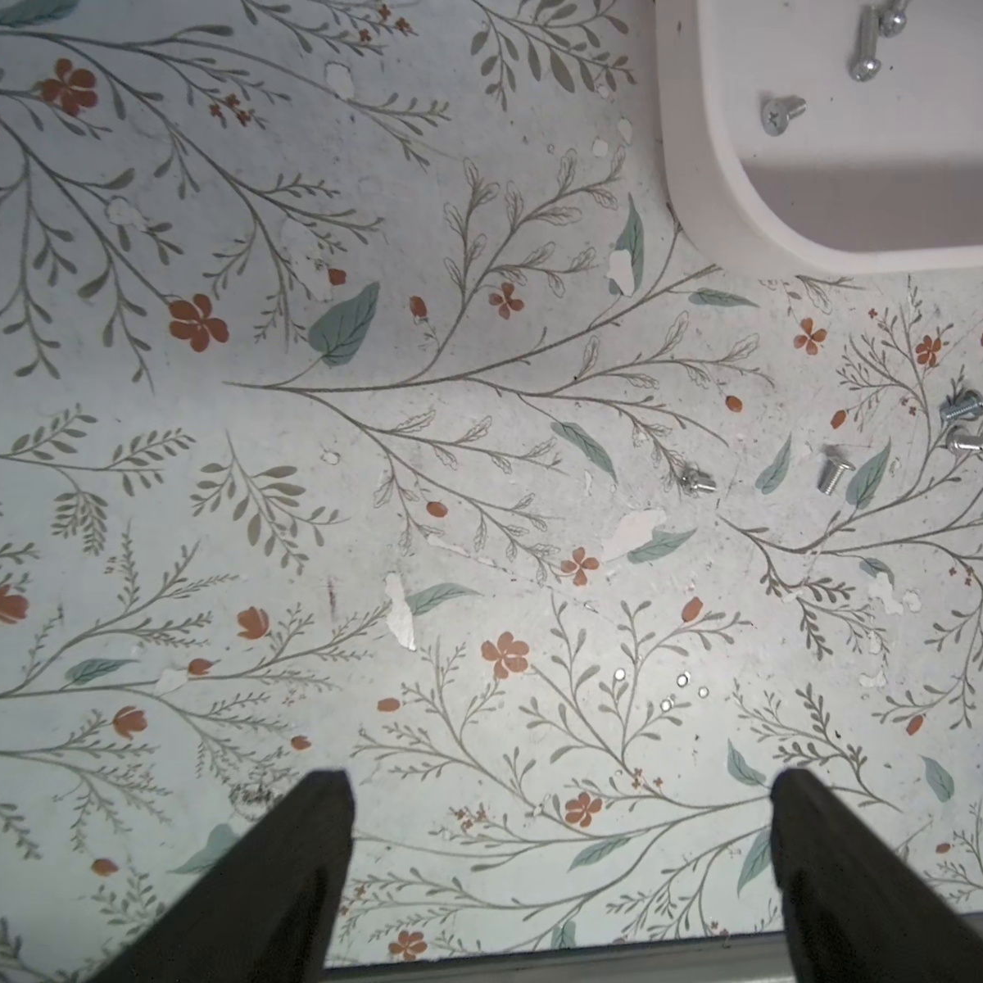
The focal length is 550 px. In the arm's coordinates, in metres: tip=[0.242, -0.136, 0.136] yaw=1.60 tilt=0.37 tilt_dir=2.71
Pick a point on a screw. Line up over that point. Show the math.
Screw: pixel (866, 66)
Where the gripper would land: (518, 572)
Offset right in the image ~ 0.137 m
Offset up in the image ~ 0.184 m
Image right, in the arm's axes = (cos(yaw), sin(yaw)) = (cos(1.60), sin(1.60)) = (-0.029, 1.000)
Image up, in the arm's axes = (-sin(yaw), cos(yaw)) = (-1.000, -0.029)
Move = offset right * image right + offset up * image up = 0.137 * (-0.029, 1.000) + 0.184 * (-1.000, -0.029) = (-0.188, 0.132) m
Goal = tip + move = (0.242, -0.136) + (-0.188, 0.132) = (0.054, -0.004) m
Length of the move = sqrt((-0.188)**2 + 0.132**2) = 0.230 m
Lined up before the move (within 0.02 m)? 0.230 >= 0.02, so no
